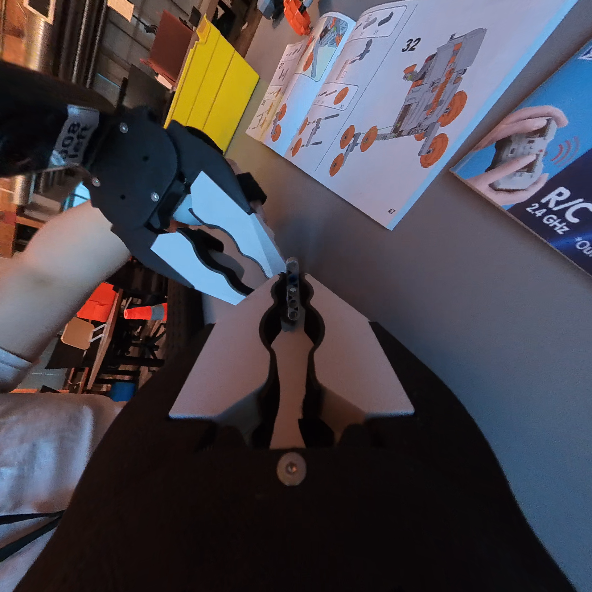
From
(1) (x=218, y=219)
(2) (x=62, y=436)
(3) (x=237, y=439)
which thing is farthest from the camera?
(2) (x=62, y=436)

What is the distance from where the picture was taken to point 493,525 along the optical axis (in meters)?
0.046

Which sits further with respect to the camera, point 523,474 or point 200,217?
point 200,217

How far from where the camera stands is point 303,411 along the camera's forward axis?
0.493 ft

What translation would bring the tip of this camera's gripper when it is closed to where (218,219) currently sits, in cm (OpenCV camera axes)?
(-5.0, -3.7, 1.1)

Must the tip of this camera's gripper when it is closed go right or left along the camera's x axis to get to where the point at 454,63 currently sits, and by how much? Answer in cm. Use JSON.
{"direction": "right", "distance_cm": 8.5}

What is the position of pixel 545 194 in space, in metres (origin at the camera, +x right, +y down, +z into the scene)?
(0.086, -0.035, 0.085)

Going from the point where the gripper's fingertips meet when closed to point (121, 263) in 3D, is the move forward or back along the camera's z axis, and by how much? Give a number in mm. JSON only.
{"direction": "forward", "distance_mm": 193}

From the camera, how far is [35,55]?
166.39 inches

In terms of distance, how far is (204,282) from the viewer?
0.581 feet

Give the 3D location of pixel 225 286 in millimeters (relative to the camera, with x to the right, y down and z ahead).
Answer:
(-50, -6, 176)

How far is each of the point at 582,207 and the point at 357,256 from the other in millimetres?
90

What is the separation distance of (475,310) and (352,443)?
74 millimetres

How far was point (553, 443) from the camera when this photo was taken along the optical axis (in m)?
0.072

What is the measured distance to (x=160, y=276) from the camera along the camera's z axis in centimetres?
267.6

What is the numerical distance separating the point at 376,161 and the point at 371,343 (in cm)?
12.6

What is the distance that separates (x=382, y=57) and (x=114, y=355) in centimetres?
305.1

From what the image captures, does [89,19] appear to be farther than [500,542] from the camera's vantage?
Yes

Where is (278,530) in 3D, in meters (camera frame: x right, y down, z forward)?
(-0.003, 0.040, 0.042)

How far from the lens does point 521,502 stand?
0.074 metres

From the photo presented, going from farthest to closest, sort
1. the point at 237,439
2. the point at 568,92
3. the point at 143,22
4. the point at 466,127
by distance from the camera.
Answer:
1. the point at 143,22
2. the point at 466,127
3. the point at 568,92
4. the point at 237,439

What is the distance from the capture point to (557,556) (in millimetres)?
66

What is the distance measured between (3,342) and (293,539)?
1.495 ft

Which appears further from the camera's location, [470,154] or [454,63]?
[454,63]

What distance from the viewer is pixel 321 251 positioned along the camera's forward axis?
0.581ft

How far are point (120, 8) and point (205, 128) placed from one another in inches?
241.64

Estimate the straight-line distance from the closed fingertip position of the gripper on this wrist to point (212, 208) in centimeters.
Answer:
6.9
